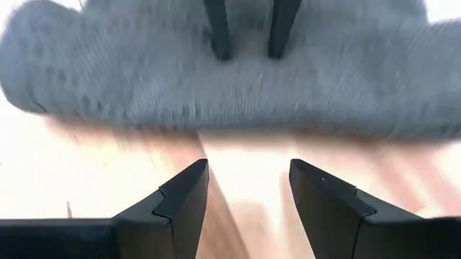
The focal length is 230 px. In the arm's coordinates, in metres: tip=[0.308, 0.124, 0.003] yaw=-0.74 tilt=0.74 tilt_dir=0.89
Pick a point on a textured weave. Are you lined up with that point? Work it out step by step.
Textured weave: pixel (112, 64)
Spot straight below the gripper: (252, 176)
Error right in the image ≈ -0.085 m
Error up in the image ≈ 0.068 m
Image right, in the arm's axes = (cos(yaw), sin(yaw)) = (cos(-0.74), sin(-0.74)) = (0.738, -0.674)
Image up, in the arm's axes = (-sin(yaw), cos(yaw)) = (0.674, 0.738)
Move = error right × image right + error up × image up = -0.085 × (0.738, -0.674) + 0.068 × (0.674, 0.738) = (-0.017, 0.107) m
New position = tip + move = (0.308, 0.124) + (-0.017, 0.107) = (0.291, 0.231) m
Distance to move = √((-0.017)² + 0.107²) = 0.108 m
Lined up (within 0.02 m)? 0.108 ≥ 0.02, so no
